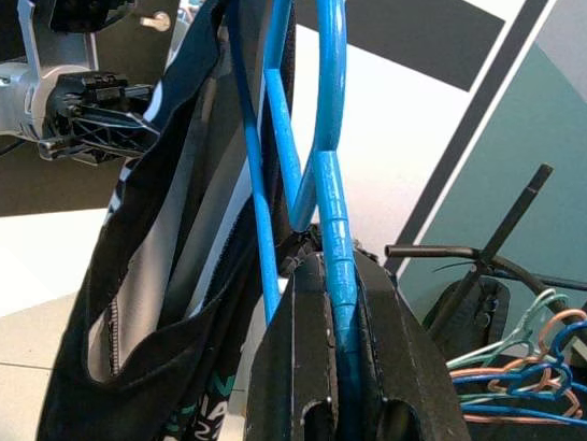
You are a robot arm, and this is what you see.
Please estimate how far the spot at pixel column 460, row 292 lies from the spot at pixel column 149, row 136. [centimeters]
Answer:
about 56.8 centimetres
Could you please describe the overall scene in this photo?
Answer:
A gripper reaches up from the bottom of the view towards a bright blue hanger, with a dark garment hanging open on the left. On the right, several colourful hangers are bunched together near black tubes and a dark bag. Behind them is a wall with white, dark and grey-green sections, and part of a robotic device is visible at the upper left.
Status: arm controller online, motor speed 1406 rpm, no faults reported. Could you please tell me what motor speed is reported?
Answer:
The reported motor speed is 1406 rpm.
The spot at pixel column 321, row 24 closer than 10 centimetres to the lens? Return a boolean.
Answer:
true
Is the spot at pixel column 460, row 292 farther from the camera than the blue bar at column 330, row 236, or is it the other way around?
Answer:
the spot at pixel column 460, row 292
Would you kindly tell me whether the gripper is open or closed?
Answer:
Closed, or nearly so.
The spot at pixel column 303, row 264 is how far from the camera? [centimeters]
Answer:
about 9.2 centimetres
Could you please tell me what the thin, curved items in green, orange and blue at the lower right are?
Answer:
They are clothes hangers.
